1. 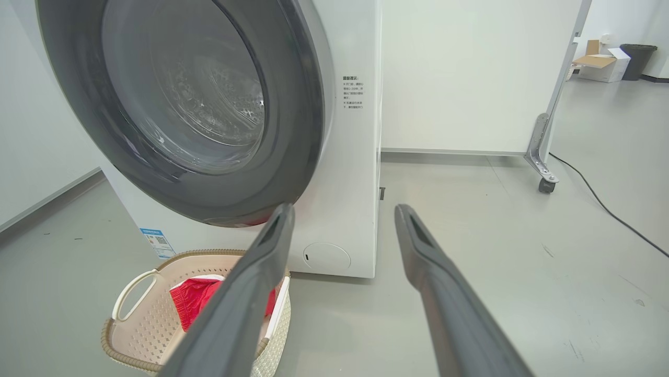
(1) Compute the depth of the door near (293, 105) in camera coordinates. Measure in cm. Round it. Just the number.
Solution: 36
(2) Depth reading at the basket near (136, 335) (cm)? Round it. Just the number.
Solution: 46
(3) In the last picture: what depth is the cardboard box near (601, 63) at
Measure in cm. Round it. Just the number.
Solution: 214
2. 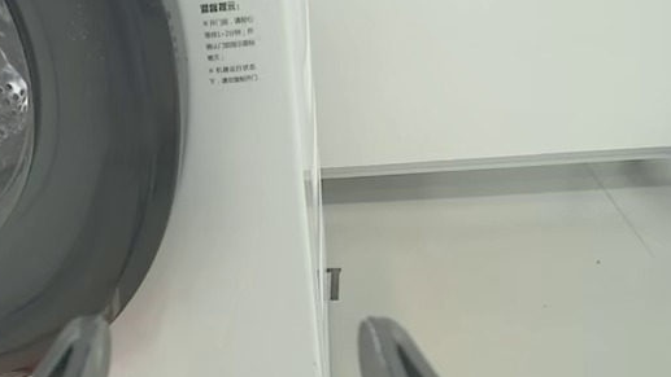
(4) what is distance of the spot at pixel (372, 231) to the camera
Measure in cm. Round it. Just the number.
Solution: 114
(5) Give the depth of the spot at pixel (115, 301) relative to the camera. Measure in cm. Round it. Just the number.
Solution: 41
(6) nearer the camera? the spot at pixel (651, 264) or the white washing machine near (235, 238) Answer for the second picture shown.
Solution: white washing machine near (235, 238)
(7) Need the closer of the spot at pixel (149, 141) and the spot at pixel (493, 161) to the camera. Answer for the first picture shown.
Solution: spot at pixel (149, 141)
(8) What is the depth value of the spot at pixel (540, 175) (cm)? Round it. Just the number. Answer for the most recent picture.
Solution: 129
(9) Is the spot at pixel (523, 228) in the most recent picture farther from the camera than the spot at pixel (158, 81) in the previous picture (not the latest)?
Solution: yes
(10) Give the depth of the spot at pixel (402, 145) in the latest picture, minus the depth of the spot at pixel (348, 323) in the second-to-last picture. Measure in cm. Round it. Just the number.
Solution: 57
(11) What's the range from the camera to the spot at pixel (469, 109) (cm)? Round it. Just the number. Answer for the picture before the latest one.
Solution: 95
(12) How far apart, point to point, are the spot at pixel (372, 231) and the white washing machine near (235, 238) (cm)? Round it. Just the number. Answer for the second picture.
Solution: 70
